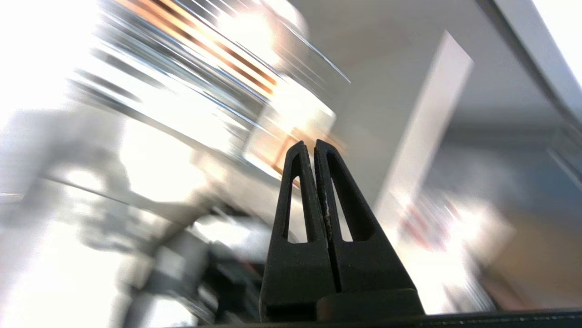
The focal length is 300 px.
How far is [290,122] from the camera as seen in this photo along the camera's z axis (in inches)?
21.80

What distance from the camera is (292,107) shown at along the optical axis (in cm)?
54.9

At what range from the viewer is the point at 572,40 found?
417mm
